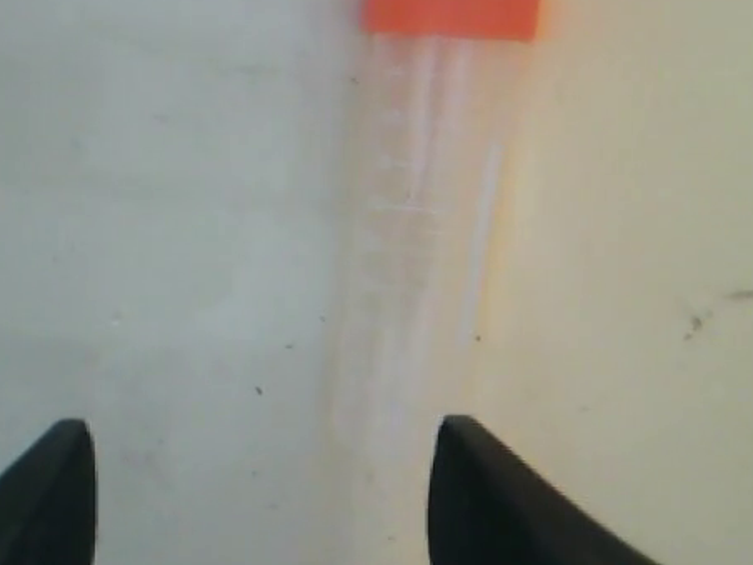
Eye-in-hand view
Centering the claw on the orange cap means moving it 0.03 m to the right and 0.06 m up.
The approach depth from the fingertips to the orange cap is about 0.07 m.
